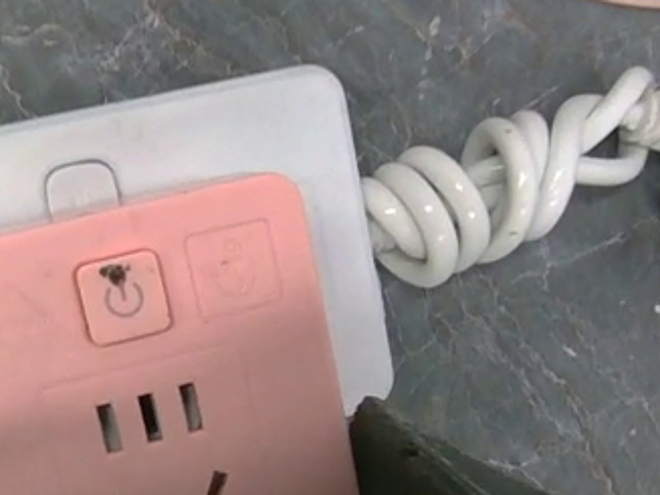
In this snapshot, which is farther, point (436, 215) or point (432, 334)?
point (432, 334)

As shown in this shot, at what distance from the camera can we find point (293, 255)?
0.13 metres

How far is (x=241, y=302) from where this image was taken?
130mm

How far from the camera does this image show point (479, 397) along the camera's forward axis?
0.24 metres

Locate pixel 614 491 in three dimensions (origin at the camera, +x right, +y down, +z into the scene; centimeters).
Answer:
(7.5, 6.7, 25.6)

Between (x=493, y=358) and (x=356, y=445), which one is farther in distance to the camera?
(x=493, y=358)

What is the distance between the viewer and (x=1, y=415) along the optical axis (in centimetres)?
11.9

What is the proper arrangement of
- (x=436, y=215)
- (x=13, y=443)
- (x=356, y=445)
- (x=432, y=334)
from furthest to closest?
(x=432, y=334), (x=436, y=215), (x=356, y=445), (x=13, y=443)

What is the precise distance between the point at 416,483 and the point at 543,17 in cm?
16.2

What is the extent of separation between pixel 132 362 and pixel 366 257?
0.08 m

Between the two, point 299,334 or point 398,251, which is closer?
point 299,334

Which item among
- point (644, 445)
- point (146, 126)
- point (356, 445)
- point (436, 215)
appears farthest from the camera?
point (644, 445)

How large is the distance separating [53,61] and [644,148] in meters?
0.15

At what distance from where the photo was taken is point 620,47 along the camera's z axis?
252 mm

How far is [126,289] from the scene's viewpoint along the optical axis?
0.401 ft

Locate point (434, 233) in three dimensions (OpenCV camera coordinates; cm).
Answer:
(2.2, -0.3, 20.5)

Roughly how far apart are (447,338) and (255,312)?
0.12 m

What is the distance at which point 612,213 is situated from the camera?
0.25m

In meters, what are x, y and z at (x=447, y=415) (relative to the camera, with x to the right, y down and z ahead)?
(0.030, 0.044, 0.240)

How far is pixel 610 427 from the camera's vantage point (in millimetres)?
255

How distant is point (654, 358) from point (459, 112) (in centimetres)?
8.6

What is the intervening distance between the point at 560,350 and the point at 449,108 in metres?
0.07

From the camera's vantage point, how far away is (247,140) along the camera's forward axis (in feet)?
0.62
